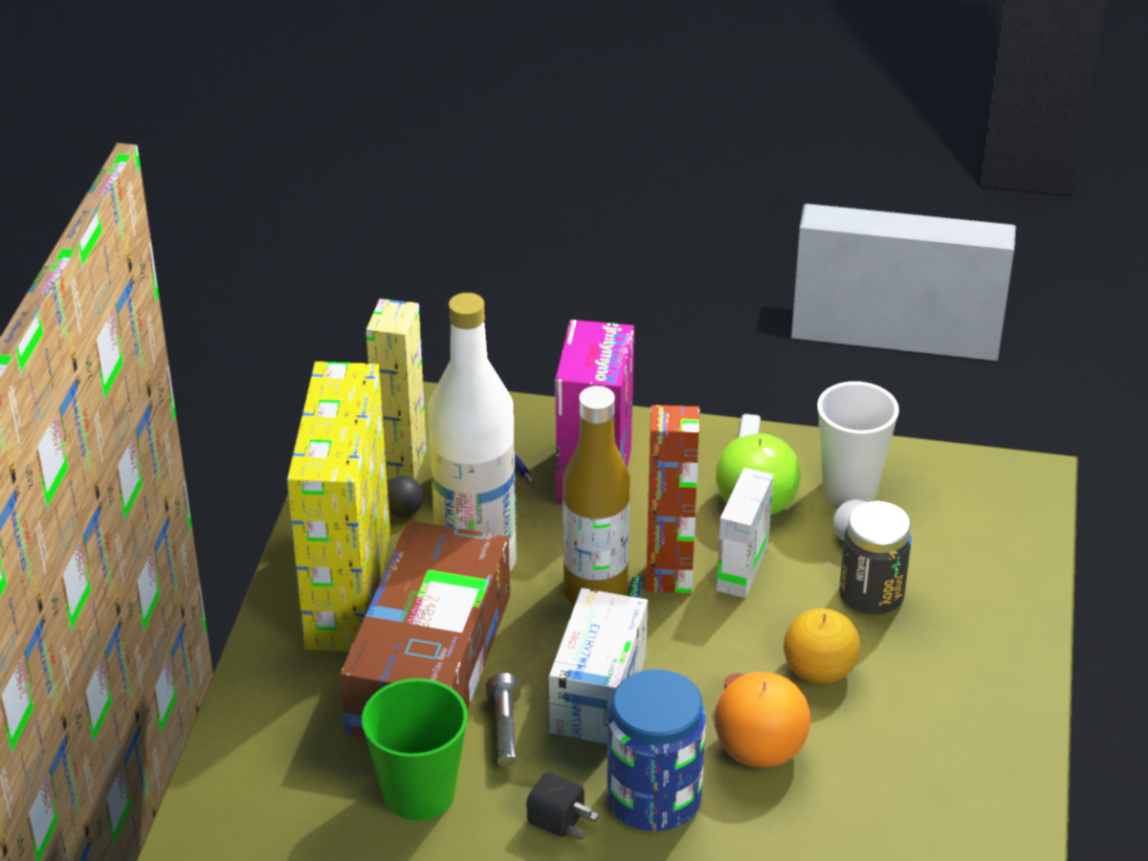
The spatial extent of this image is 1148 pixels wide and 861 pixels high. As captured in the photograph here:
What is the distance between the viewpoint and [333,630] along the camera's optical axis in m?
2.104

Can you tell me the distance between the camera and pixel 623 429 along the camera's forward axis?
222.9 cm

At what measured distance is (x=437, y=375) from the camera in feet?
11.879

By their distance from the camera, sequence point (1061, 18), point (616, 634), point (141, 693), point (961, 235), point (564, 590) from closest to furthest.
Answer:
point (616, 634) < point (564, 590) < point (141, 693) < point (961, 235) < point (1061, 18)

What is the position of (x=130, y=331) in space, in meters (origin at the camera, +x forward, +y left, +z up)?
(2.350, 0.446, 0.100)

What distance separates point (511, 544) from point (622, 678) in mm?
233

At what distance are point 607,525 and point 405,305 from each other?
0.989ft

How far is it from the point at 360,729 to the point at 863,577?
0.474 m

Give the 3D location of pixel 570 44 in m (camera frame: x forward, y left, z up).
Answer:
(4.374, 0.006, 0.722)

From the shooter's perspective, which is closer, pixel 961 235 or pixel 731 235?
pixel 961 235

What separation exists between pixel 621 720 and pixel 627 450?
45.1 centimetres

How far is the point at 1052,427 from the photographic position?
138.77 inches

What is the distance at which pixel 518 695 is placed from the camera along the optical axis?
206.3cm

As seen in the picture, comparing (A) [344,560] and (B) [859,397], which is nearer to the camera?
(A) [344,560]

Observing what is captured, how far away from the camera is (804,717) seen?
1.983 meters

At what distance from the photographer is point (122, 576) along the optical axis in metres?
2.415

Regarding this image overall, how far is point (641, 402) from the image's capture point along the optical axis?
3571mm
